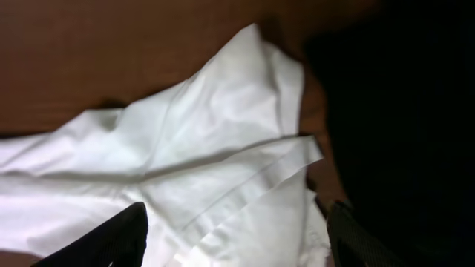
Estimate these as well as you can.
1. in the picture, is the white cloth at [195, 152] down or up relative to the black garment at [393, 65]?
Down.
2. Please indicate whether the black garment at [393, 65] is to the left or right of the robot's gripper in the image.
Right.
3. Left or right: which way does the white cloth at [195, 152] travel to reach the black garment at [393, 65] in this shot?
Right.
